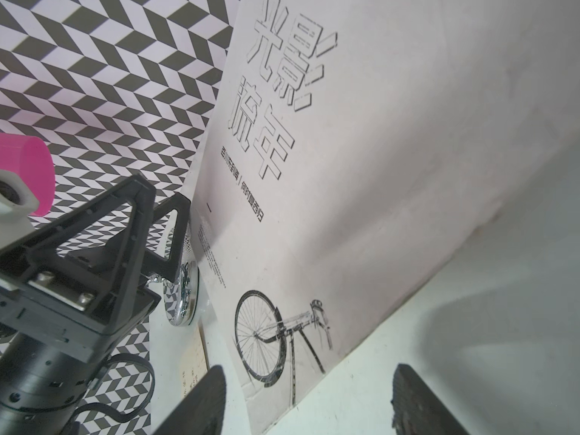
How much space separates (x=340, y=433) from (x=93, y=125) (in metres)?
0.42

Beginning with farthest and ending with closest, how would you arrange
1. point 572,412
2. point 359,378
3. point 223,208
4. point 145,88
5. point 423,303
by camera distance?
1. point 145,88
2. point 223,208
3. point 359,378
4. point 423,303
5. point 572,412

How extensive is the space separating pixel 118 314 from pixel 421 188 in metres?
0.16

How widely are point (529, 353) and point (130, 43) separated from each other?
0.37 m

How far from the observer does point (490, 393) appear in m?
0.08

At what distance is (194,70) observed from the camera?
310 mm

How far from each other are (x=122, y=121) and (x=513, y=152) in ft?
1.34

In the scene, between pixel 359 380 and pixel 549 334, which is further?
pixel 359 380

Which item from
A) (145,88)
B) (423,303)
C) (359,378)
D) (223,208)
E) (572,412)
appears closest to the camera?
(572,412)

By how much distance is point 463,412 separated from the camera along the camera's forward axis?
0.09 m

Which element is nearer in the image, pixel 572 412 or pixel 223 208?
pixel 572 412

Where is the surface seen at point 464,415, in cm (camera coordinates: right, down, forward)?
(6.0, 6.3, 8.6)

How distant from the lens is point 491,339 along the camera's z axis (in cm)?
8.1

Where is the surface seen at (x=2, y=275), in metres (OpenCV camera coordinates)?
(-0.145, 0.027, 0.124)

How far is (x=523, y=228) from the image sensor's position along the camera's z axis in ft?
0.25

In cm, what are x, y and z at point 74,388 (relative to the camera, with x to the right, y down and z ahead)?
(-14.3, 10.6, 16.2)

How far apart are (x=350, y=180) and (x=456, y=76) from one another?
4.8cm

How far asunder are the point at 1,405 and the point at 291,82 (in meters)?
0.24

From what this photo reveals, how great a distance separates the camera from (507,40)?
0.08m

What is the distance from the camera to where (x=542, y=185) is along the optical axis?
0.239 ft

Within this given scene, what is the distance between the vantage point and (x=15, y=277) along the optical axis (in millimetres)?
129

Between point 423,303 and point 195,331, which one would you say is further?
point 195,331

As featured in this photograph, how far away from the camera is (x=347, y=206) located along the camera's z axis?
11.6 cm
